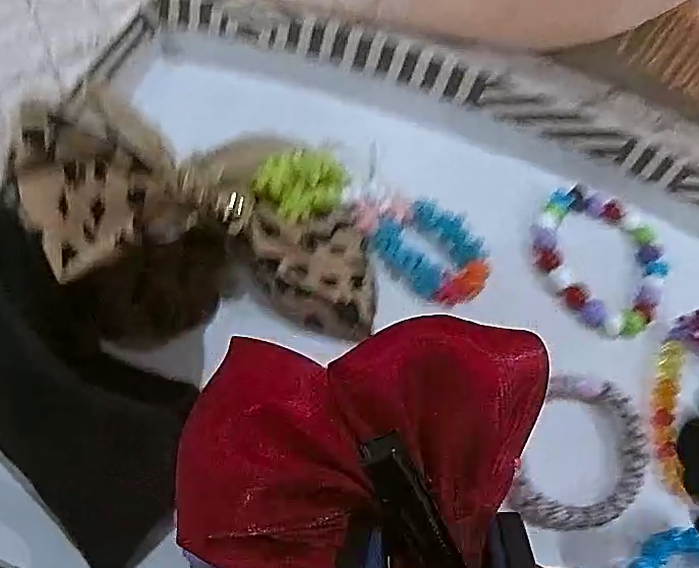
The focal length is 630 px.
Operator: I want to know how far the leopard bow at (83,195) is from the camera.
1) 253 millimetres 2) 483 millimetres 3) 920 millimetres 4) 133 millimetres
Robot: 4
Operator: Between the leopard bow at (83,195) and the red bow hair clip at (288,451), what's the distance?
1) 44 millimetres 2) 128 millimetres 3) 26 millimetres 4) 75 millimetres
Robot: 4
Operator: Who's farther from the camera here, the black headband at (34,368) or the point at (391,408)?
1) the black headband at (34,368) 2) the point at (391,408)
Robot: 1
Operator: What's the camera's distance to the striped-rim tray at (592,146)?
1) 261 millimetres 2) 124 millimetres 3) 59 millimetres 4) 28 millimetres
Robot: 1
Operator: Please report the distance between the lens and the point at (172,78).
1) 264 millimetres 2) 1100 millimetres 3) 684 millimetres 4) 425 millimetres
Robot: 1
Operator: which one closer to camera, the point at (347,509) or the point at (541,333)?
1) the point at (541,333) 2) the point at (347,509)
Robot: 2
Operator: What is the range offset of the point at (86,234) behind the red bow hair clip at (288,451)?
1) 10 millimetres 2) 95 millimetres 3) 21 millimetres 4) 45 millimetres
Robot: 3
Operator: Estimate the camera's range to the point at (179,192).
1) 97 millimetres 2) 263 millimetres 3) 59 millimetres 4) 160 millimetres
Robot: 4
